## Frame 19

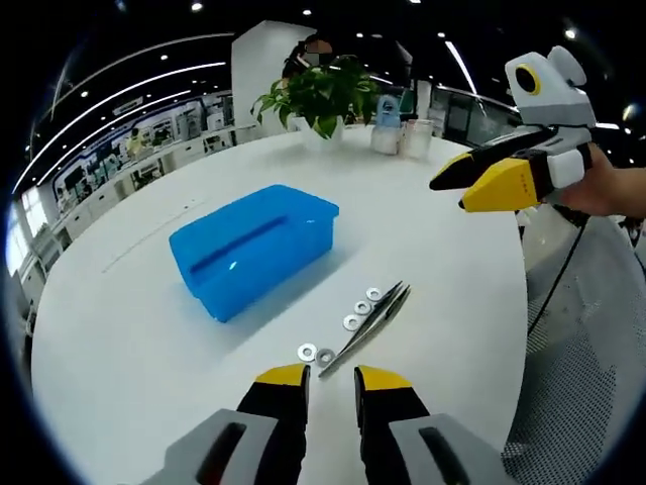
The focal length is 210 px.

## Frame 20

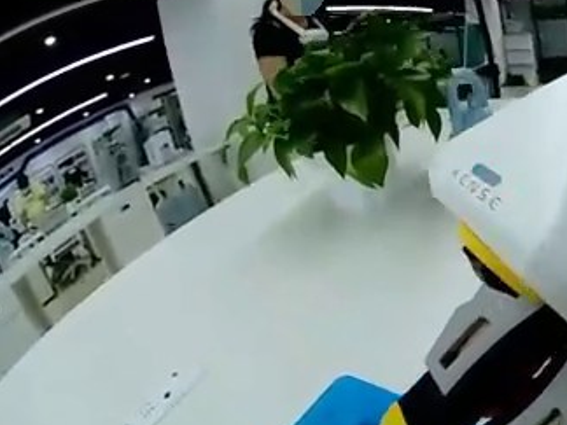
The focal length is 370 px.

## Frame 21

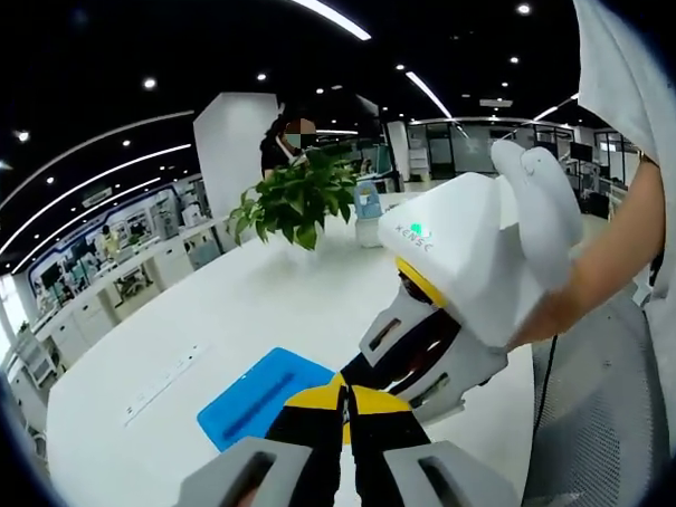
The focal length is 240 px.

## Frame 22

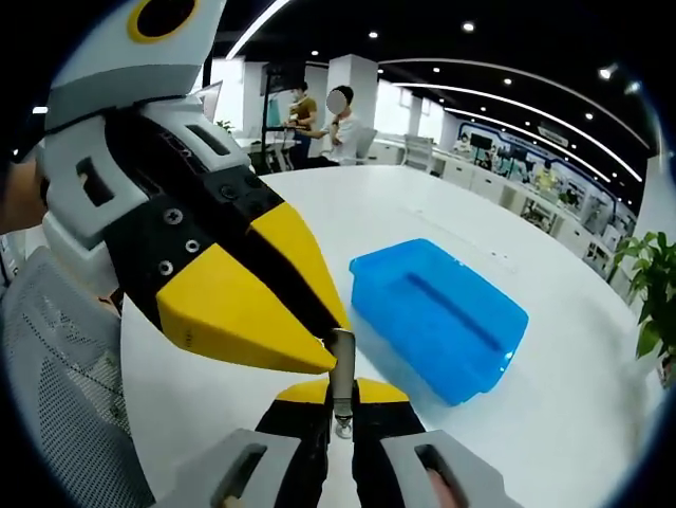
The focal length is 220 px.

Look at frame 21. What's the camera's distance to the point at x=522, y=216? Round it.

6 centimetres

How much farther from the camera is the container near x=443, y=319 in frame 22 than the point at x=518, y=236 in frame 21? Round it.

17 centimetres

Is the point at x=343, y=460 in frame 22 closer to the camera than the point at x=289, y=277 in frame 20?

Yes

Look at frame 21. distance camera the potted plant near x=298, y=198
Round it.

56 centimetres

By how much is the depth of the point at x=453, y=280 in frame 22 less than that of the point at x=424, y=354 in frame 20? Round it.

6 centimetres

